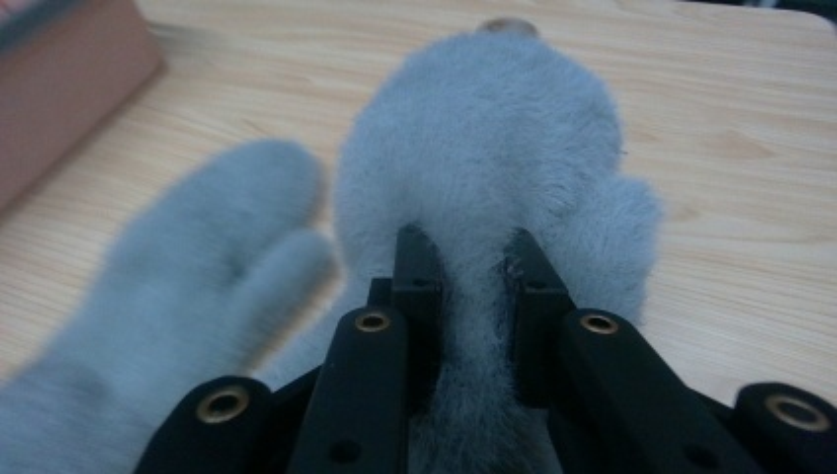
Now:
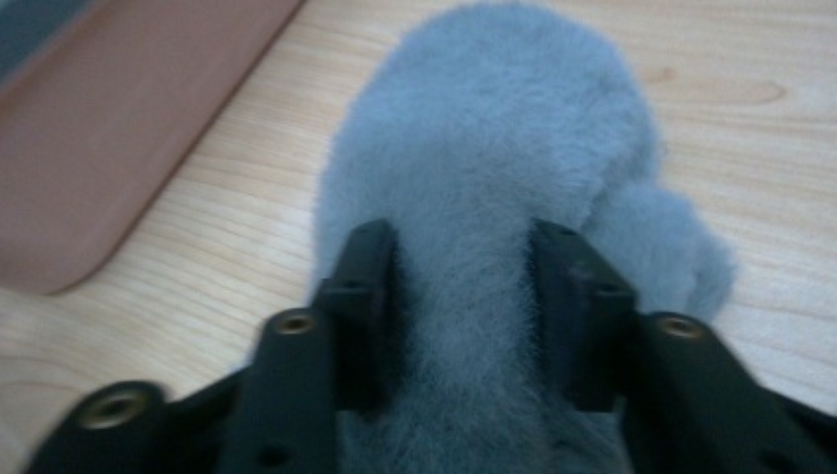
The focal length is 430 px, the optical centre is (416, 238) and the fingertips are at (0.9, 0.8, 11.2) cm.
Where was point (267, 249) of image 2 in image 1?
[74, 259]
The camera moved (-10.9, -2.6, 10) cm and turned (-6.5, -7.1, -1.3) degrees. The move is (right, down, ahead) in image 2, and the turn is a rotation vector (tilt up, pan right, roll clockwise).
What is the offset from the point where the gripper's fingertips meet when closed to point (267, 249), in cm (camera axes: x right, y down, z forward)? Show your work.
In image 1: (74, 259)
Lens distortion: small
Corrected for the turn = (74, 259) rotated by (6.5, 7.1, 1.3) degrees = (153, 204)
Parallax in x = 153 − 267 = -114 px
Pixels from centre = 153 − 416 = -263 px
Depth = (focal length × move right − pixels from centre × move ahead) / parallax = (430 × (-10.9) − (-263) × 10) / (-114) = (-4687 − (-2630)) / (-114) = -2057 / (-114) = 18.0 cm
Right of the camera = (x − centre x) × depth / focal length = (267 − 416) × 18.0 / 430 = -6.2 cm
Down from the camera = (y − centre y) × depth / focal length = (249 − 238) × 18.0 / 430 = 0.5 cm
From the fingertips = (right, down, depth) − fingertips = (-6.2, 0.5, 18.0) − (0.9, 0.8, 11.2) = (-7.1, -0.3, 6.8) cm
Would the fingertips close on that exact spot? no
